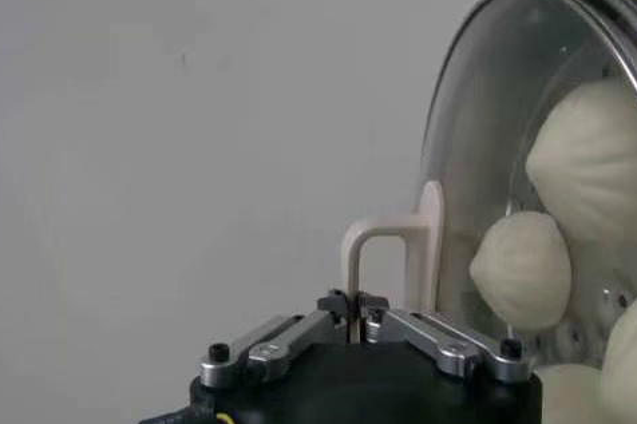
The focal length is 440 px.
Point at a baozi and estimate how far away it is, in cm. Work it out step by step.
Position in the image: (521, 262)
Opposite edges: (499, 221), (551, 325)
Size in the image = √((551 - 499)² + (325 - 221)²) = 116 px
Actual size ≈ 7.0 cm
Distance from the camera = focal length × actual size / size in the image = 440 × 7.0 / 116 = 26.6 cm
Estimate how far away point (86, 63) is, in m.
0.50
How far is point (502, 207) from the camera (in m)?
0.30
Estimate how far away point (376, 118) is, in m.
0.51
